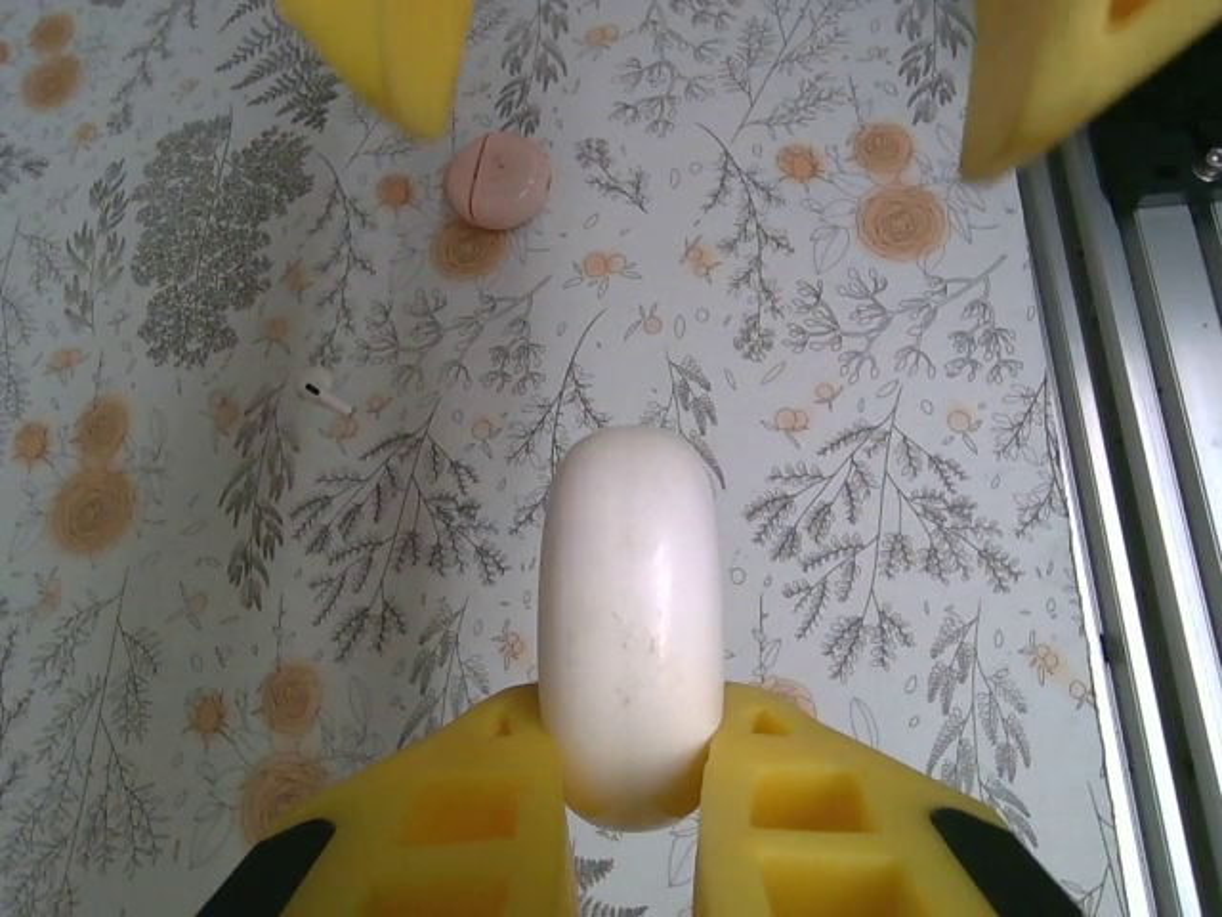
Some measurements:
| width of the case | 20 millimeters |
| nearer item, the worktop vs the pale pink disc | The worktop |
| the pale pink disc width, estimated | 52 millimeters |
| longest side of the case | 45 millimeters |
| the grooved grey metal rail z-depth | 292 millimeters |
